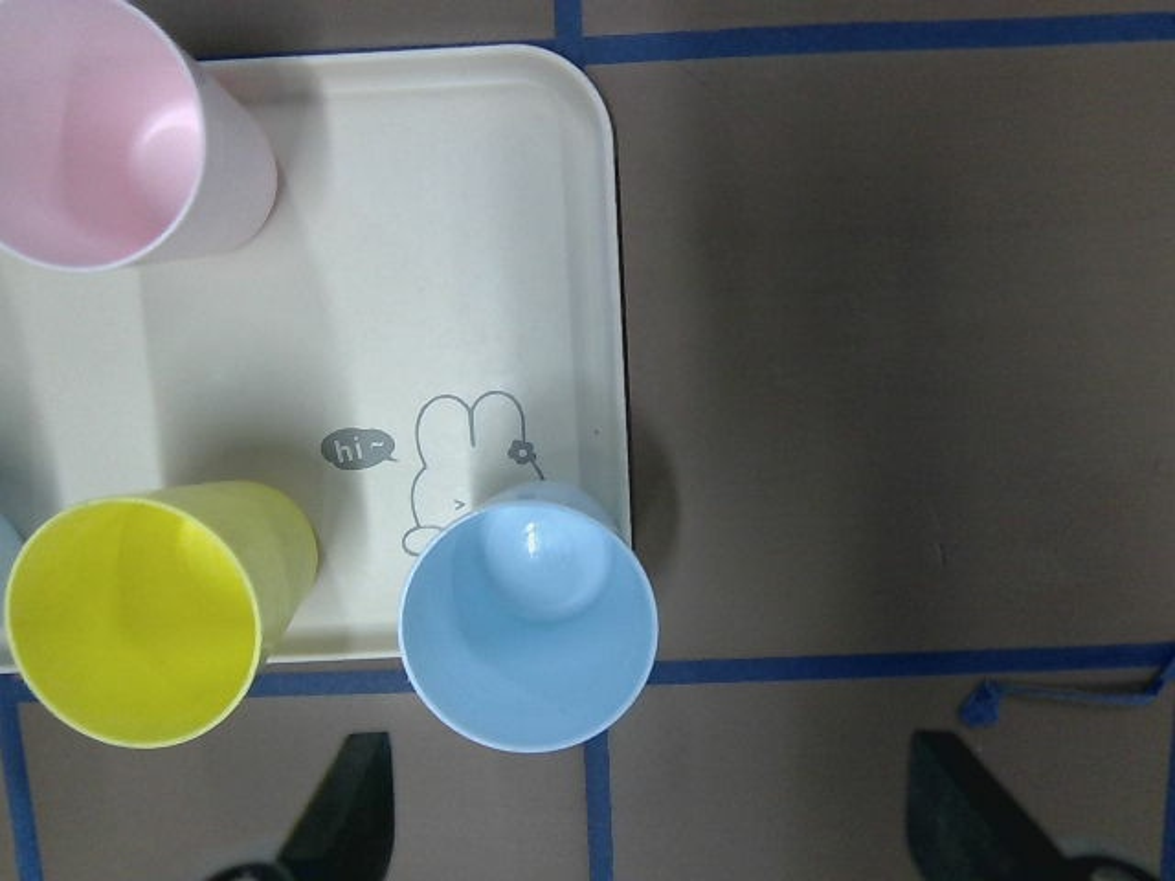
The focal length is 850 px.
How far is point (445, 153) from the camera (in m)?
0.31
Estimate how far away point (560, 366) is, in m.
0.32
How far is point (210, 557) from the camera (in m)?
0.33
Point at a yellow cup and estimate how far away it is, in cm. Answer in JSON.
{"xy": [138, 617], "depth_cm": 29.8}
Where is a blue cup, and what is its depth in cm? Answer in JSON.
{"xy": [529, 624], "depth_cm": 32.9}
